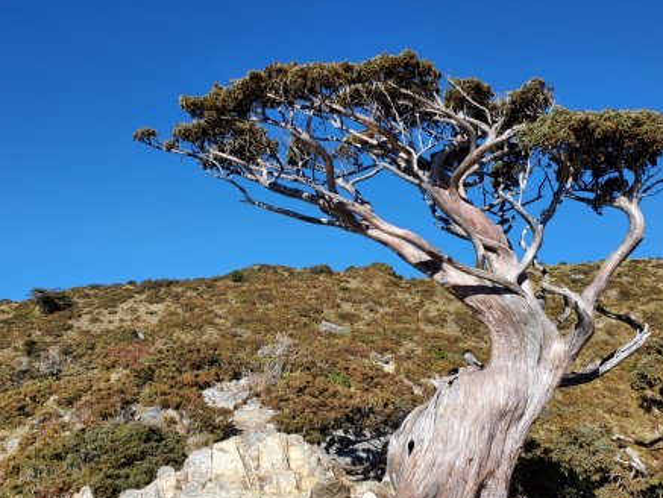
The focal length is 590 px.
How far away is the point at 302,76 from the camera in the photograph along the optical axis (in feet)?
41.9

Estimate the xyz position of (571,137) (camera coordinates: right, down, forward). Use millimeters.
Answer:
(4554, -2123, 11336)

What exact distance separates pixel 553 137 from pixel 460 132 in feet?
9.34

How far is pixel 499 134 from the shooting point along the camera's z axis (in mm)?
13630

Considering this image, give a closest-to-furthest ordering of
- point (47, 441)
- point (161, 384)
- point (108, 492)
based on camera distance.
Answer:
point (108, 492)
point (47, 441)
point (161, 384)

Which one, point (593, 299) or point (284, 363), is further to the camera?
point (284, 363)

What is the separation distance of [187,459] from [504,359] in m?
7.80

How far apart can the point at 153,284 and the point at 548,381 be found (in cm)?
3607

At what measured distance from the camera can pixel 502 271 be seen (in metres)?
11.2

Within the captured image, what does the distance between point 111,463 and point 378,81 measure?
10893 mm

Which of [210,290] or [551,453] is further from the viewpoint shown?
[210,290]

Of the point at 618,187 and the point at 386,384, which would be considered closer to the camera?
the point at 618,187

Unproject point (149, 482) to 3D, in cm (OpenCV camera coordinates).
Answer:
(-416, 531, 1338)

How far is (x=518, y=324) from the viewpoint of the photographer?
1046cm

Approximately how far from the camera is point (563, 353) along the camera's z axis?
10.3 m

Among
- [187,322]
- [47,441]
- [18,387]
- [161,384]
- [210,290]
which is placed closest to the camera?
[47,441]

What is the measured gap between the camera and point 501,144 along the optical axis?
14046mm

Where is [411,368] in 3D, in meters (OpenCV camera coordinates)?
(3.32, 4.92, 24.47)

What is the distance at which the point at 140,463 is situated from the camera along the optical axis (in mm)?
13975

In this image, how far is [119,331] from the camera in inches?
1188

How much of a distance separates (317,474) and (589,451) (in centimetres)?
610

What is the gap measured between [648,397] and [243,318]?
68.0ft

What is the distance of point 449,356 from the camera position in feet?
92.4
